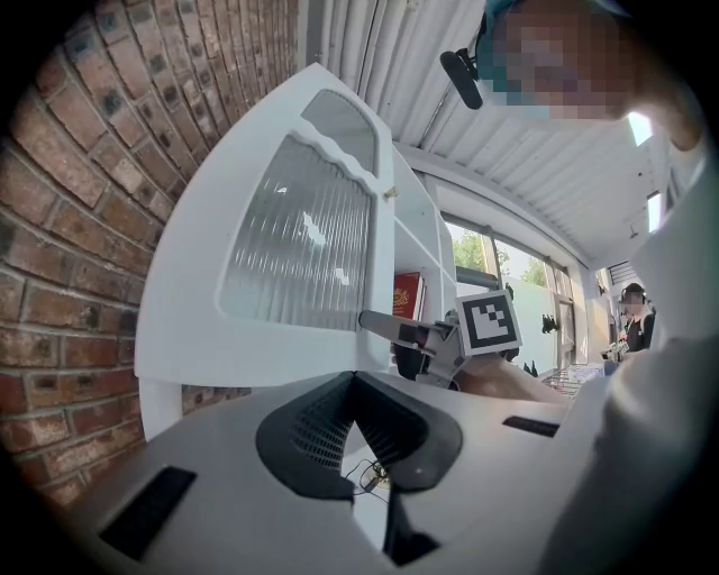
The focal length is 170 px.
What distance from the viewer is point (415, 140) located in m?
1.239

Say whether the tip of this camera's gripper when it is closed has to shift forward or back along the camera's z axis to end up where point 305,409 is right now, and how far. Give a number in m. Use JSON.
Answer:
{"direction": "back", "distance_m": 0.051}

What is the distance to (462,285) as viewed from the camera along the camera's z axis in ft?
5.131

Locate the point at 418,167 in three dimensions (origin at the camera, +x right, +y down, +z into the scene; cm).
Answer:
(54.1, -107.7, 130.8)

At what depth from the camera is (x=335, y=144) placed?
0.758 feet

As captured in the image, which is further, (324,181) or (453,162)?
(453,162)

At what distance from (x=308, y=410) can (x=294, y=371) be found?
0.342ft

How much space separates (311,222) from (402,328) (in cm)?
17.1

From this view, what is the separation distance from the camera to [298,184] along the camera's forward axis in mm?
188

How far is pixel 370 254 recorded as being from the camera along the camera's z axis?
10.16 inches

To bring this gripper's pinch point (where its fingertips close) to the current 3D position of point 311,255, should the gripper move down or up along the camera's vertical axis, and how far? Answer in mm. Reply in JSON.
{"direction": "up", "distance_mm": 90}

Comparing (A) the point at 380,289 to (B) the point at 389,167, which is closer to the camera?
(A) the point at 380,289

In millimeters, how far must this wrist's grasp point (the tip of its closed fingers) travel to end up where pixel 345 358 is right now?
95

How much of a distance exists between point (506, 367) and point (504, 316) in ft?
0.193

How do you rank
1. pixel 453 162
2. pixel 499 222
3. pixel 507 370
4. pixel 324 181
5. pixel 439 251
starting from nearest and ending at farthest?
pixel 507 370, pixel 324 181, pixel 439 251, pixel 453 162, pixel 499 222

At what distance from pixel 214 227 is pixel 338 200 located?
0.554 ft

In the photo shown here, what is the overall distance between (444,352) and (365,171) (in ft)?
1.030

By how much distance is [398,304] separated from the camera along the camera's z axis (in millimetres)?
580

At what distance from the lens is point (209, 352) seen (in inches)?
4.07

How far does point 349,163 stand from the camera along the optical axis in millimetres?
251

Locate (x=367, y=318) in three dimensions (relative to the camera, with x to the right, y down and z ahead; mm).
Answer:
(12, 43, 224)

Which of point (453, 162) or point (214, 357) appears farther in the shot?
point (453, 162)

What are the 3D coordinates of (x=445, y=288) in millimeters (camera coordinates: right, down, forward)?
(435, 8, 798)

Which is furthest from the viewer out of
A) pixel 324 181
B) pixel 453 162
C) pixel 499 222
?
pixel 499 222

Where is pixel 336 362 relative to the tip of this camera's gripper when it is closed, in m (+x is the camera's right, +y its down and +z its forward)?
(-0.034, 0.034, 0.076)

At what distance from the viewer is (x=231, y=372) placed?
0.113 metres

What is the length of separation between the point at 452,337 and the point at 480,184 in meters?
1.961
